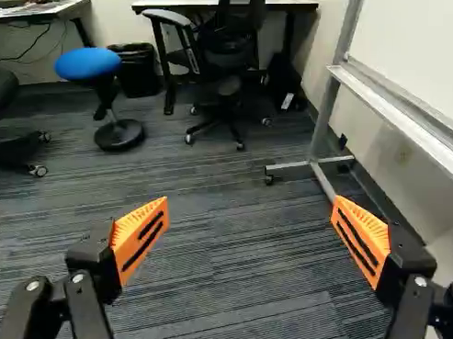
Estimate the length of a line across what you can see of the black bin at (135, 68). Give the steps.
Real span ≈ 45.2 cm
Edges: (130, 44), (142, 96)
Span in the image = √((142 - 130)² + (96 - 44)²) = 53 px
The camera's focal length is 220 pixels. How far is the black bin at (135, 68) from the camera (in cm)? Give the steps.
Depth = focal length × real span / span in the image = 220 × 45.2 / 53 = 187.6 cm
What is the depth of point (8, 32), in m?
1.722
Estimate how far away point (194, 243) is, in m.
1.004
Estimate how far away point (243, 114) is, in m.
1.846
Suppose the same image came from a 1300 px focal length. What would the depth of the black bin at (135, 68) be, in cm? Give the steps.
Depth = focal length × real span / span in the image = 1300 × 45.2 / 53 = 1108.7 cm
